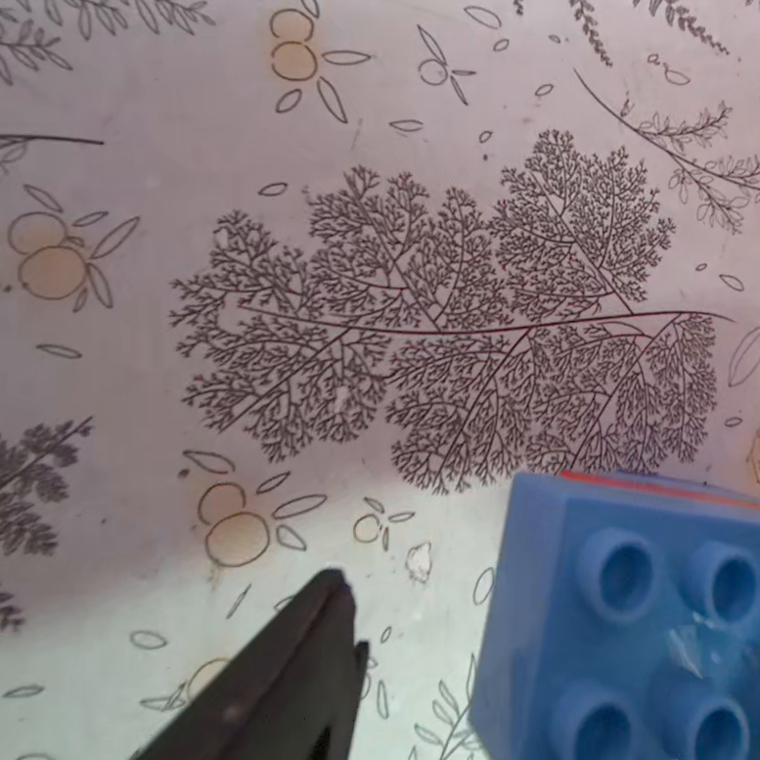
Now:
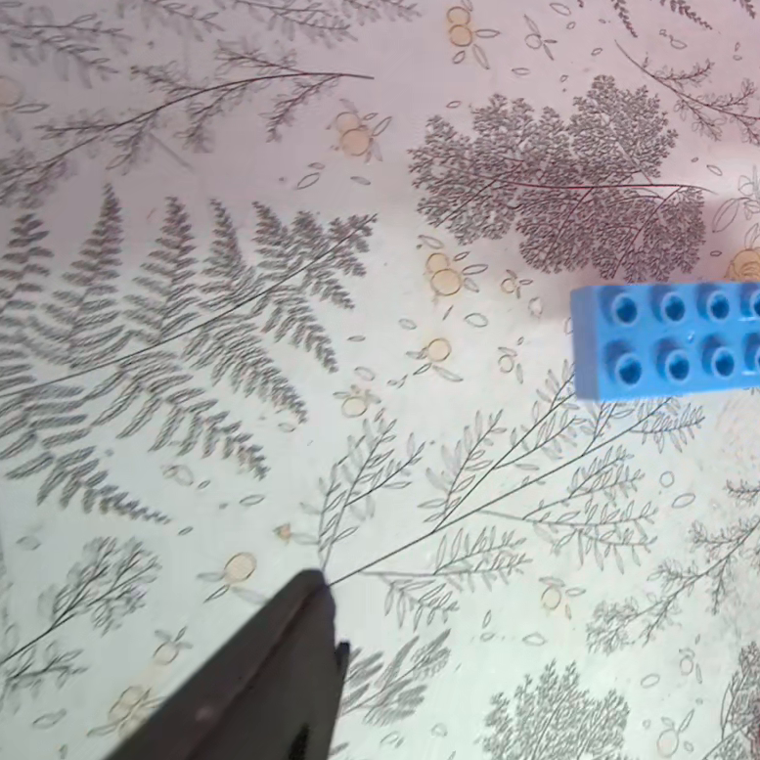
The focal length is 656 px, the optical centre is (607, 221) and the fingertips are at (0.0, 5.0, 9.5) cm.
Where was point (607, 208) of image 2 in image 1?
[556, 363]
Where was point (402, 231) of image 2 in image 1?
[148, 446]
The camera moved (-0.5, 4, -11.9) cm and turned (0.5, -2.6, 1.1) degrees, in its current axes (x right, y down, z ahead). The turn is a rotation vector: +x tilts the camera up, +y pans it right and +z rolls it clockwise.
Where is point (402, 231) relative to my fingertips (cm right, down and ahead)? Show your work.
Match in image 1: (148, 446)
Lens distortion: small
With the camera's turn undone = (148, 446) rotated by (-0.5, 2.6, -1.1) degrees = (194, 454)
Disparity in y = 454 - 231 = 223 px
Pixels from centre = 454 - 221 = 233 px
Depth = (focal length × move down - pixels from centre × move ahead) / disparity = (656 × 4 - 233 × (-11.9)) / 223 = (2624 - (-2772.7)) / 223 = 5396.7 / 223 = 24.2 cm
Right of the camera = (x - centre x) × depth / focal length = (402 - 607) × 24.2 / 656 = -7.6 cm
Down from the camera = (y - centre y) × depth / focal length = (231 - 221) × 24.2 / 656 = 0.4 cm
From the fingertips = (right, down, depth) - fingertips = (-7.6, 0.4, 24.2) - (0.0, 5.0, 9.5) = (-7.6, -4.6, 14.7) cm
Between the fingers? no
